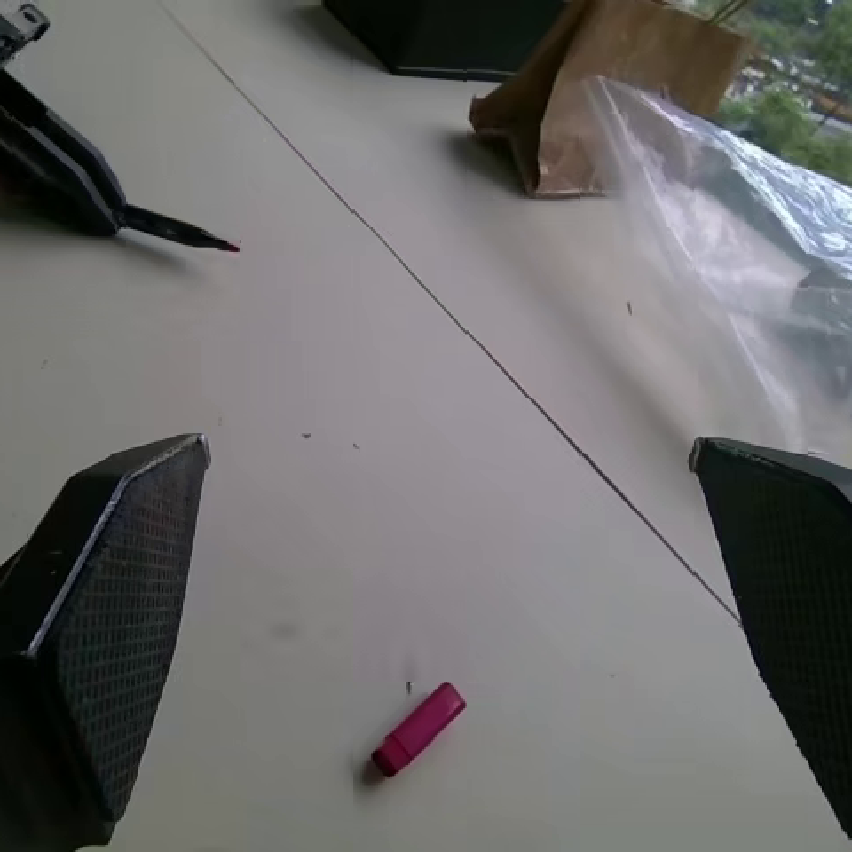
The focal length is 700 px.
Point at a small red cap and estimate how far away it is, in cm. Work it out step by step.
Pixel: (421, 728)
Edges: (378, 769), (456, 691)
Apparent size = √((456 − 378)² + (769 − 691)²) = 110 px
Physical size ≈ 3.1 cm
Depth = focal length × physical size ÷ apparent size = 700 × 3.1 ÷ 110 = 19.7 cm
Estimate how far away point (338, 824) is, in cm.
17.1
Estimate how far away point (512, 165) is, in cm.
51.0
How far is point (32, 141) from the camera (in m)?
0.278
